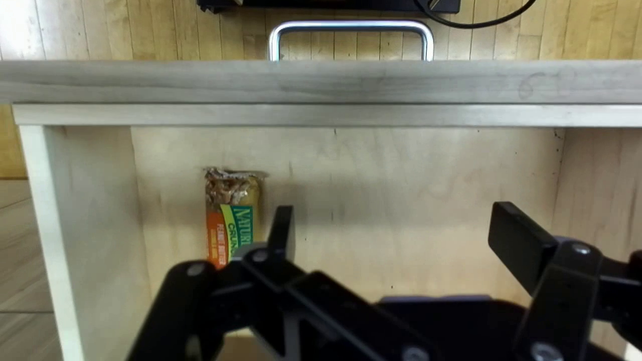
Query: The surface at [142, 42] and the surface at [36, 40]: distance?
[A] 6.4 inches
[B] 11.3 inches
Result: B
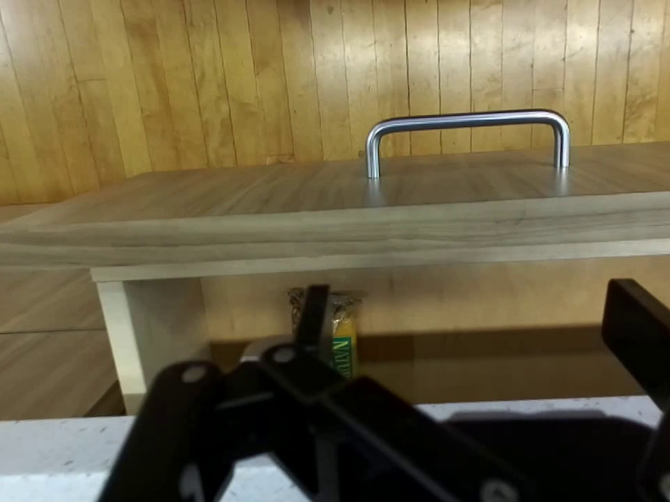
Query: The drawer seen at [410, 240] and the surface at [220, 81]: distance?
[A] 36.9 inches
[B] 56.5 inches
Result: A
